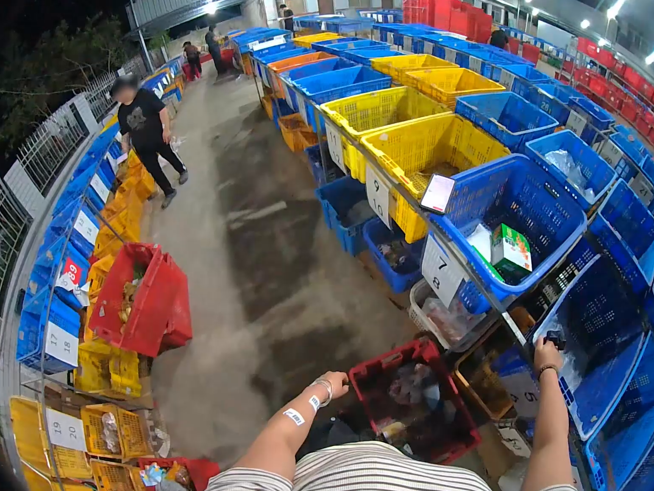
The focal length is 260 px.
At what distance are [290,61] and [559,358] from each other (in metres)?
2.605

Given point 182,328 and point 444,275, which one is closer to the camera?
point 444,275

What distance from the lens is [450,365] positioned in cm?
98.9

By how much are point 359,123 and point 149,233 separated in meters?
2.149

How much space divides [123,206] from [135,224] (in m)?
0.243

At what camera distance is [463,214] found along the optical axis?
91.8cm

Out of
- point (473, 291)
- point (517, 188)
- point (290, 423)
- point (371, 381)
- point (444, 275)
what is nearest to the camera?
point (290, 423)

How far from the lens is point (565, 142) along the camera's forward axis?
838 millimetres

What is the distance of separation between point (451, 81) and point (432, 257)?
1.370 m

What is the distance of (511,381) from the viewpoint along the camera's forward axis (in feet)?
2.003

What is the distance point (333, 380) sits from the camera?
58.2cm

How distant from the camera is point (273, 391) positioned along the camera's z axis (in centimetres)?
127.4

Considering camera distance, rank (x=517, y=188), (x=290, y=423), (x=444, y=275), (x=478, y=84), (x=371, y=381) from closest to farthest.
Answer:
1. (x=290, y=423)
2. (x=444, y=275)
3. (x=517, y=188)
4. (x=371, y=381)
5. (x=478, y=84)

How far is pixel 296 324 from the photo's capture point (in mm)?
1497

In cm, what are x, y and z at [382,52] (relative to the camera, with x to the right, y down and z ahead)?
(46.9, -169.2, 179.9)

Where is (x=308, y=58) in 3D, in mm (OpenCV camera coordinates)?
(-186, -1640, 1864)

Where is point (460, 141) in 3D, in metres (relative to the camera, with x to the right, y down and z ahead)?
(0.661, -0.521, 1.104)

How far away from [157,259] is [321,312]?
99.5cm

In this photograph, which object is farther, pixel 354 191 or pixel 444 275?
pixel 354 191

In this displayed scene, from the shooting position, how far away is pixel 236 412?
1.212 meters

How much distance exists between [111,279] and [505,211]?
2093 mm

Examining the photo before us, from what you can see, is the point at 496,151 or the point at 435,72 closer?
the point at 496,151

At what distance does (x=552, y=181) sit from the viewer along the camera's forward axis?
738 mm
